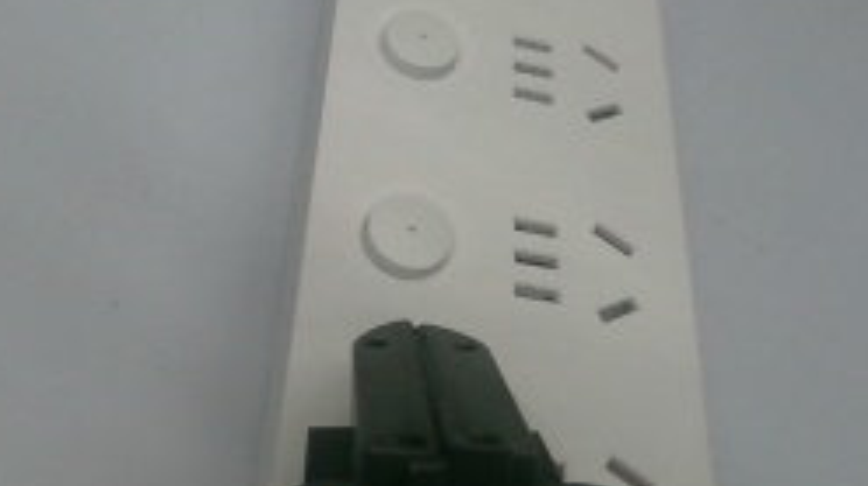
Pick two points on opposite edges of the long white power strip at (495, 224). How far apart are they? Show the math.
True size ≈ 6.2 cm
Edge pixels: (308, 198), (682, 250)
Apparent size = √((682 - 308)² + (250 - 198)²) = 378 px
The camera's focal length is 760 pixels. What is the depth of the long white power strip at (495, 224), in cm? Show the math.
Depth = focal length · true size / apparent size = 760 · 6.2 / 378 = 12.5 cm
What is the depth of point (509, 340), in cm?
10.6
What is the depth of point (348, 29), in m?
0.141
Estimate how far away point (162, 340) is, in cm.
14.6
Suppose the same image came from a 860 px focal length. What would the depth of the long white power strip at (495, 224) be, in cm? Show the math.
Depth = focal length · true size / apparent size = 860 · 6.2 / 378 = 14.1 cm
